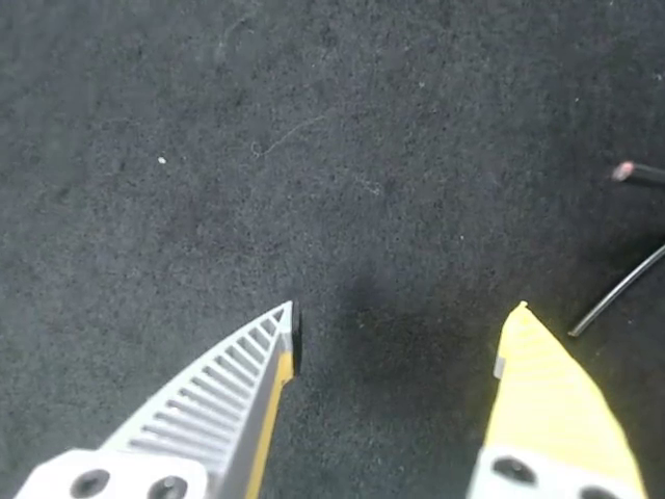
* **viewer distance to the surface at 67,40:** 15 cm
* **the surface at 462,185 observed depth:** 14 cm
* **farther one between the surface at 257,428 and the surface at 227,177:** the surface at 227,177
